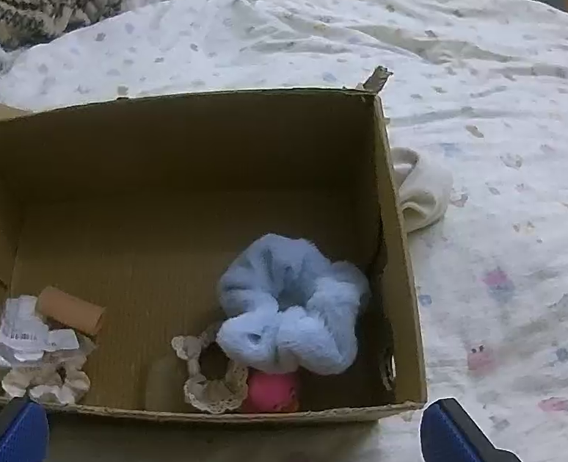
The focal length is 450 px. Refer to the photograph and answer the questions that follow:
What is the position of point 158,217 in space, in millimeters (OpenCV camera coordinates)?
(-96, -11, 337)

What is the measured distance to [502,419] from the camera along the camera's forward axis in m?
0.251

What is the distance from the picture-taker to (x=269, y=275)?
26.1 centimetres

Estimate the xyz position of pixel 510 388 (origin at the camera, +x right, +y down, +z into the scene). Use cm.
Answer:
(16.1, 10.5, 27.4)

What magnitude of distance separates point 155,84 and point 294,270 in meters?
0.550

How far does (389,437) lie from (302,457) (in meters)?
0.055

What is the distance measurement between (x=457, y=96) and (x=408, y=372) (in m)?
0.561

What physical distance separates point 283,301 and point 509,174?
1.051 feet

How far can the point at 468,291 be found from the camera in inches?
13.05

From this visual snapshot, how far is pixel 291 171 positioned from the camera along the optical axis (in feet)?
1.076

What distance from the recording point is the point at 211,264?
31.9cm

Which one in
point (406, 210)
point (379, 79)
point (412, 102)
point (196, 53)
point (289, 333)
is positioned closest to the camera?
point (289, 333)

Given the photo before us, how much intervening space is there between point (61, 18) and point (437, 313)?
0.891 meters

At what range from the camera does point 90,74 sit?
0.663 metres

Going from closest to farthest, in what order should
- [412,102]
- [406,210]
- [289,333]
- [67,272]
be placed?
[289,333] < [67,272] < [406,210] < [412,102]

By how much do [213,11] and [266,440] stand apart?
96.1 cm

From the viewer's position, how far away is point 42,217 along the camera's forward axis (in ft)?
1.111

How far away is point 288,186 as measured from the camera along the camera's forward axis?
0.346 meters

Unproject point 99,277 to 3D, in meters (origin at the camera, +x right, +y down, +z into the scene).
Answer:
(-0.136, 0.033, 0.313)

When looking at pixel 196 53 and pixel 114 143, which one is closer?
pixel 114 143

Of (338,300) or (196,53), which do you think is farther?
(196,53)

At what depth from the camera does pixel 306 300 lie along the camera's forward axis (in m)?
0.250
